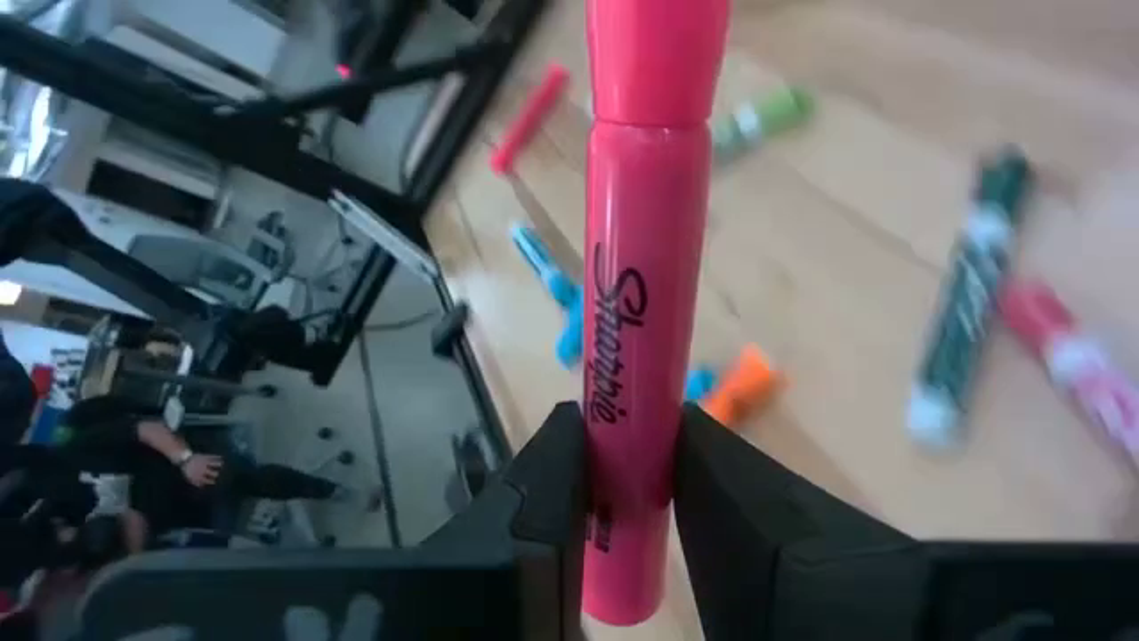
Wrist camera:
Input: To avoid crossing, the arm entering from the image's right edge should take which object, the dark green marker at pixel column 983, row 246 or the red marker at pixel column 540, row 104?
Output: The dark green marker.
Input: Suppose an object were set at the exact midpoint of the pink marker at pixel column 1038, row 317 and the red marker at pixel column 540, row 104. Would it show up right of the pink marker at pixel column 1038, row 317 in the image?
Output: No.
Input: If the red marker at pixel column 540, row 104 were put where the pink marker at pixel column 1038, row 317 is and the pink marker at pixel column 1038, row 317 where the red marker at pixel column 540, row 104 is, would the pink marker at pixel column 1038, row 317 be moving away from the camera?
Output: Yes.
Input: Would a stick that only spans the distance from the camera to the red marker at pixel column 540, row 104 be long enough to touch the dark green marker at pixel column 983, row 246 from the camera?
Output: Yes.
